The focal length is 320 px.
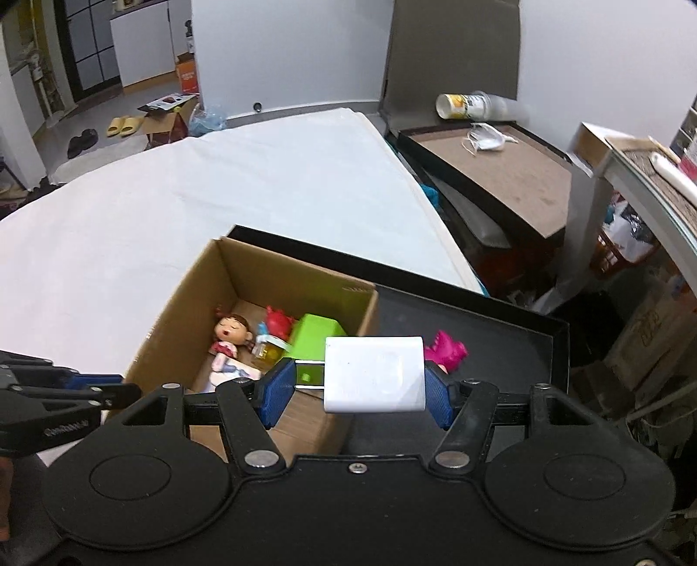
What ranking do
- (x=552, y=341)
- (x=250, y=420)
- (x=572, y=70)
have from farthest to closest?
1. (x=572, y=70)
2. (x=552, y=341)
3. (x=250, y=420)

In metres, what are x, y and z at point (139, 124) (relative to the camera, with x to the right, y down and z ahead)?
(-1.273, -0.951, 1.394)

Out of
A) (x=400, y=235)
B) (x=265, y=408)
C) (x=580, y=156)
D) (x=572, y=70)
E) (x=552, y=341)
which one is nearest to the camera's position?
(x=265, y=408)

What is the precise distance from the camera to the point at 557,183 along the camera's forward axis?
585mm

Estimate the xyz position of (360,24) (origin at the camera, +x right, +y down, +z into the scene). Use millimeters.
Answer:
(8, -1215, 1130)

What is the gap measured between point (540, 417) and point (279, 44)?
1.582 meters

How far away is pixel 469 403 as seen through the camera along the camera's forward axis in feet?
0.261

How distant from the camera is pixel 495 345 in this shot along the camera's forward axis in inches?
12.85

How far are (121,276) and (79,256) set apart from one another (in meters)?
0.119

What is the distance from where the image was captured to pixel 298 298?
0.942 ft

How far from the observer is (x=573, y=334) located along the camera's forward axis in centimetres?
57.7

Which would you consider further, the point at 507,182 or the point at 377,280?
the point at 507,182

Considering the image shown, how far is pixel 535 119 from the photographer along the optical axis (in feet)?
2.320

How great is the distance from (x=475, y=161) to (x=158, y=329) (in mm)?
613

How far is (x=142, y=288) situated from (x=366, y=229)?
30.1 cm

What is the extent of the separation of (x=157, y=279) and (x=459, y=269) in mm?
377

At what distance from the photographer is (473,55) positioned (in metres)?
0.622

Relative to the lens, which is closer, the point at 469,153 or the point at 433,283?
the point at 433,283

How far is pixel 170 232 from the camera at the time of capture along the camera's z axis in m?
0.396

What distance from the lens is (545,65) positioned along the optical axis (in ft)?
1.941

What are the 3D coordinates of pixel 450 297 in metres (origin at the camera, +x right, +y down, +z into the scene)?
(0.099, 0.010, 0.340)

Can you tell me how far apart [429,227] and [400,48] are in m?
0.476

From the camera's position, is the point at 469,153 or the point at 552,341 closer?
the point at 552,341
